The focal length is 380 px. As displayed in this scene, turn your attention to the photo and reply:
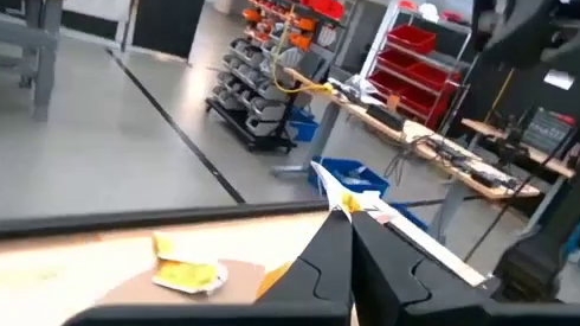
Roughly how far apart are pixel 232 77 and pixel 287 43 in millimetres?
805

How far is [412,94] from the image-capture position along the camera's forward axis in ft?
16.357

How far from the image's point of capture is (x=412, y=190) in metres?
3.679

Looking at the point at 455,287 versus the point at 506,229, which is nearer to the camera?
the point at 455,287

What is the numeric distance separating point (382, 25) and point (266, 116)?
2.864 meters

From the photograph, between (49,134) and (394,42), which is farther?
(394,42)

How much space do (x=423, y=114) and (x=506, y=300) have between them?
4548 millimetres

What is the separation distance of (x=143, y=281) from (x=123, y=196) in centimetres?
181.8

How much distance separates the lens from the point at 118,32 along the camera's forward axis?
4.596 meters

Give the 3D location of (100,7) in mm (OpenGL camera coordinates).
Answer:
(-2104, 1724, -4385)

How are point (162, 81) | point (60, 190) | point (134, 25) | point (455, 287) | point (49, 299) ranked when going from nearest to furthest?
point (455, 287), point (49, 299), point (60, 190), point (162, 81), point (134, 25)

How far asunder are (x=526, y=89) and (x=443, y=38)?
4.094 ft

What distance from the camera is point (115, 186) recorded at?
218.1 cm

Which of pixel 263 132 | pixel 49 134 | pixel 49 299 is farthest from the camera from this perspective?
pixel 263 132

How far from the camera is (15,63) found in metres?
2.592

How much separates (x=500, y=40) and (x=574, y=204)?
1.464 feet

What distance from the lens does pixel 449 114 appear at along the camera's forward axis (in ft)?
15.577

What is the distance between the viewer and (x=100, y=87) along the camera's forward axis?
3454 mm

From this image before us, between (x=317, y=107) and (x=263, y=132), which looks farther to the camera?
(x=317, y=107)

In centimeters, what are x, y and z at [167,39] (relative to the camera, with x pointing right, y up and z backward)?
(-151.5, 153.2, -487.0)

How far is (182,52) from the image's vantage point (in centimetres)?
501.4

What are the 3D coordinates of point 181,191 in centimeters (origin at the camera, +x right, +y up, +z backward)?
(-65.7, -17.4, -239.0)

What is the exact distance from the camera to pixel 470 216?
3.632 m
